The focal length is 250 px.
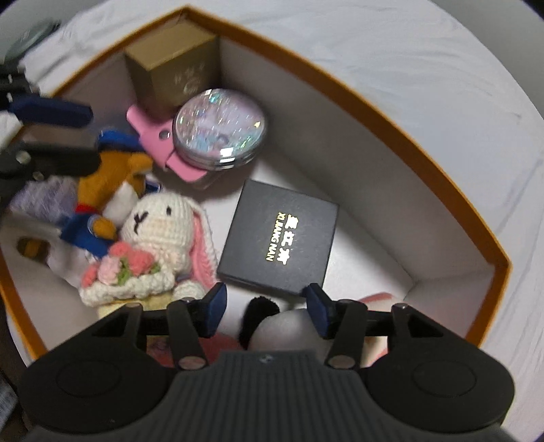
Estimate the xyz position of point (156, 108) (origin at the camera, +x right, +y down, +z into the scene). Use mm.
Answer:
(-78, -84, 145)

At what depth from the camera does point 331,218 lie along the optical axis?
172 mm

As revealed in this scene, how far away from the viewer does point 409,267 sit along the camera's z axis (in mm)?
178

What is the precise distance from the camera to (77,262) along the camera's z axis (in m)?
0.124

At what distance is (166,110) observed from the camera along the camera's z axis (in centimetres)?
15.0

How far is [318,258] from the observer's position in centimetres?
16.4

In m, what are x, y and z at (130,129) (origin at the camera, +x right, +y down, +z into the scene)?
(-0.115, -0.084, 0.172)

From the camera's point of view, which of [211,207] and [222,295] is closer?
[222,295]

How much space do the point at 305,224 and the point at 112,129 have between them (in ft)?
0.551

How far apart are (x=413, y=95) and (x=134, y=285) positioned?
1.129 feet

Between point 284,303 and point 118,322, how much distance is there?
0.121 m

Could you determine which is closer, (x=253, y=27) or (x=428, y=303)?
(x=428, y=303)

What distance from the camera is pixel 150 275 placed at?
128 millimetres

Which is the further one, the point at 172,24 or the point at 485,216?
the point at 485,216

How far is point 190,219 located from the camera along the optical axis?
6.37 inches

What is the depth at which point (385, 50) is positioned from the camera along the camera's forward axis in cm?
26.8

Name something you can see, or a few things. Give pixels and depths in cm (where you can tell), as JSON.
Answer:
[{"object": "black gift box", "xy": [279, 241], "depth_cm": 16.4}, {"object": "crocheted white rabbit", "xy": [160, 235], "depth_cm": 14.0}, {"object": "pink pouch", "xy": [153, 139], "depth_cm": 15.5}, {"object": "blue outfit", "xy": [86, 233], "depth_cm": 12.5}, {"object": "black tuft", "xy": [258, 315]}, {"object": "round glitter case", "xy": [219, 131], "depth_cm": 15.5}]

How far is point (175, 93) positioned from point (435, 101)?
31.2 centimetres
